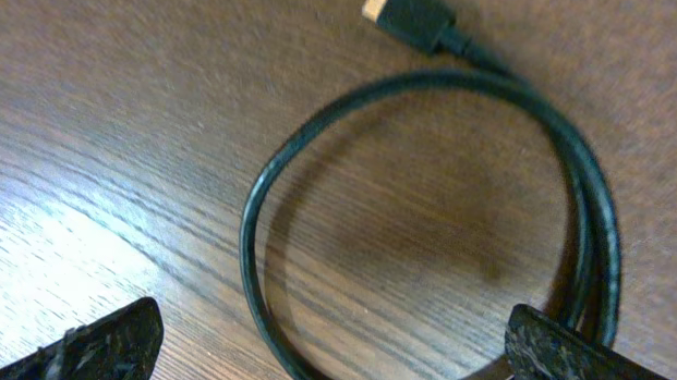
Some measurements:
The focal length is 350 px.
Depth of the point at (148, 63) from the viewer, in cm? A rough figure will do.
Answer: 14 centimeters, roughly.
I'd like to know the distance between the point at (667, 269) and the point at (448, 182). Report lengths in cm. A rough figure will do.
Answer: 7 centimeters or so.
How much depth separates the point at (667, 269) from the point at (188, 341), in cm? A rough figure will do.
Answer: The point at (188, 341) is 3 centimeters farther back.
